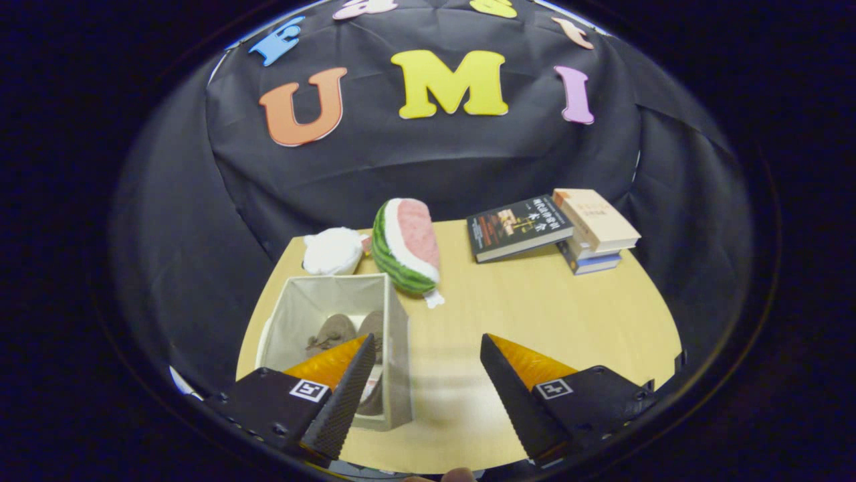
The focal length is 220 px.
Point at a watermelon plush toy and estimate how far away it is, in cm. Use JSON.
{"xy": [405, 252], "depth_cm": 42.9}
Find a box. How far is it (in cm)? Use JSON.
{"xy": [316, 296], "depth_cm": 37.2}
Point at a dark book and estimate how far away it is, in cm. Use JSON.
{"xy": [524, 225], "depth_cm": 52.3}
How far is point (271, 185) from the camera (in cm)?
62.9
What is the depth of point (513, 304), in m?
0.432
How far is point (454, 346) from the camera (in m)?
0.368
